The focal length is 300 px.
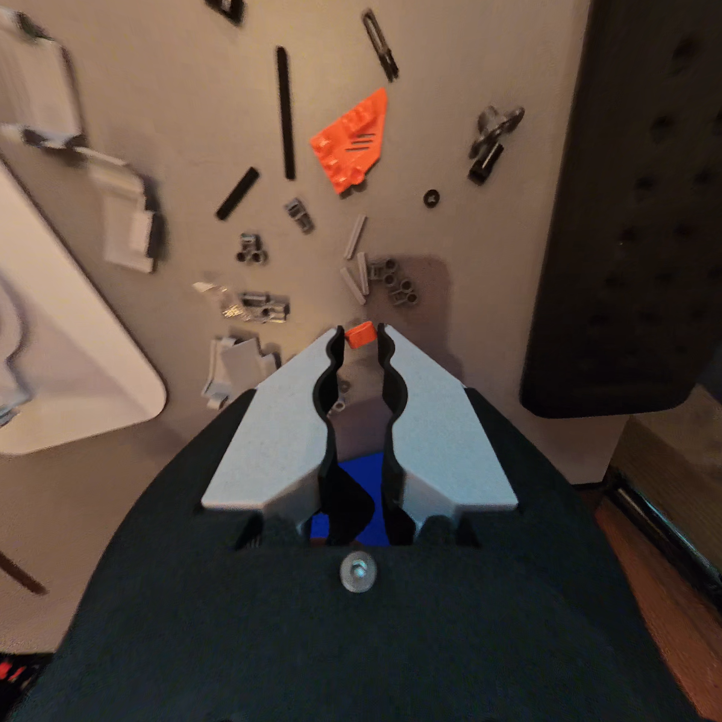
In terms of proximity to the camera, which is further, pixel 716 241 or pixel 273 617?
pixel 716 241

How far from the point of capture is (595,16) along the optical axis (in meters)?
0.12

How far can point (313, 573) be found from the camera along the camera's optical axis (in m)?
0.05

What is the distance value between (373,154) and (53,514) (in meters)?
0.40

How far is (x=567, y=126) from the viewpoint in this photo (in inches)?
5.56

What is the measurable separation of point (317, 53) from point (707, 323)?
0.784 feet

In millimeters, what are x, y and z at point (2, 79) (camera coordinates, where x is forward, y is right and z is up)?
(133, -157, 123)

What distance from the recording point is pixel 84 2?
122 millimetres

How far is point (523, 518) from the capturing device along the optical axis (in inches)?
2.37

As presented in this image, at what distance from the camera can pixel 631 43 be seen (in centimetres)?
11.5

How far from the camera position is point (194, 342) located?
0.640ft

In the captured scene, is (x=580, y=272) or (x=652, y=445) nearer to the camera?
(x=580, y=272)

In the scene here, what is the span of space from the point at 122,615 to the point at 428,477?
58 millimetres

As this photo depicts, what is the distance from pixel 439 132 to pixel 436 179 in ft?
0.06

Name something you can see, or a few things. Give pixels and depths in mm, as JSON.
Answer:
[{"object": "pale grey panel", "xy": [238, 363], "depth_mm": 189}, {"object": "long black axle", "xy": [285, 113], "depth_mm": 136}, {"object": "orange wedge plate", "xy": [353, 142], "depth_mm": 142}, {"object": "grey table", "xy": [461, 242], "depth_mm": 166}]

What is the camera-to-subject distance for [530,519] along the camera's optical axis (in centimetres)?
6.0

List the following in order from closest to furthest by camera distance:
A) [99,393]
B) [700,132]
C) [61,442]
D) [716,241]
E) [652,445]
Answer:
[700,132], [716,241], [99,393], [61,442], [652,445]

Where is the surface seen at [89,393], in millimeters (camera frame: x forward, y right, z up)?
(210, -188, -23)
